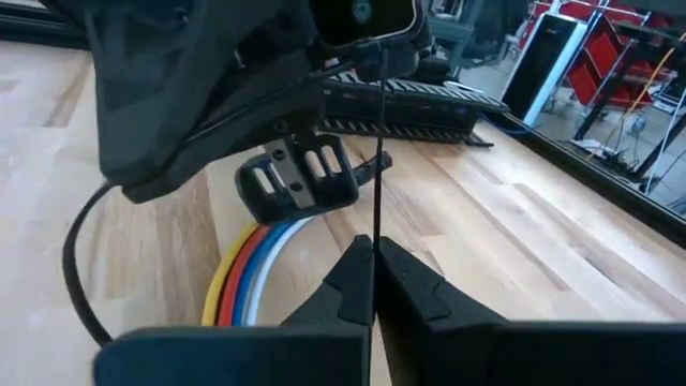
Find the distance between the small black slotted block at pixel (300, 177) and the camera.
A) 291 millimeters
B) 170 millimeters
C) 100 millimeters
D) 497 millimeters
B
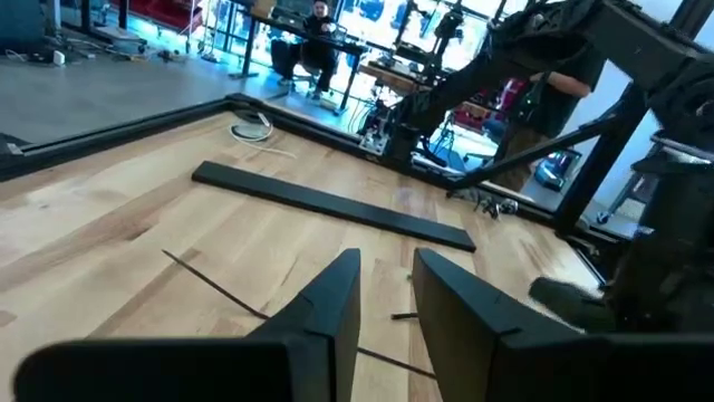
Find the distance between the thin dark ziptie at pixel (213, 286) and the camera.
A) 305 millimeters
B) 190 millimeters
A
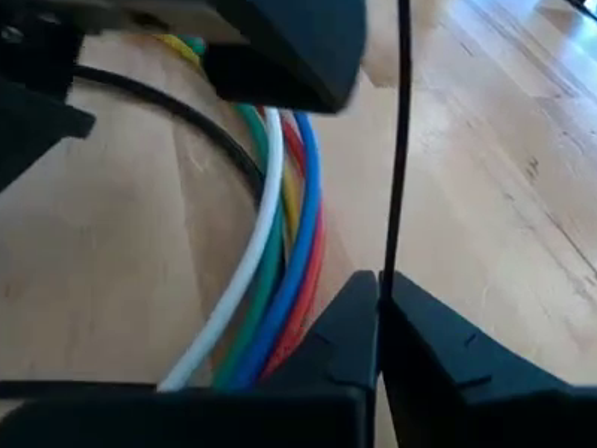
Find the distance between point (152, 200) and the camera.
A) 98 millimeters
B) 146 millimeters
B
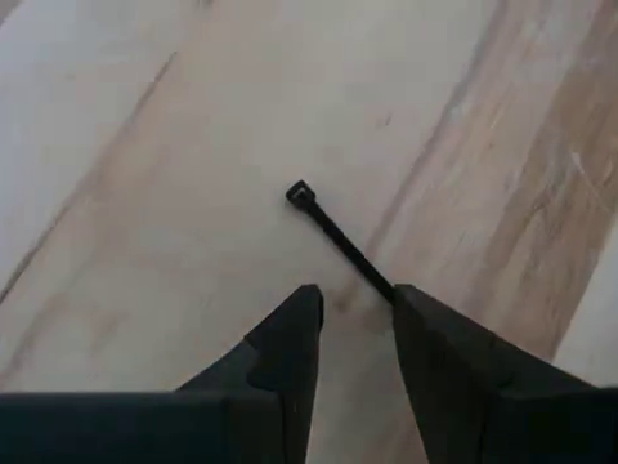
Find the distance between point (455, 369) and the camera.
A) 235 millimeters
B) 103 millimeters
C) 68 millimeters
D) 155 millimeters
C
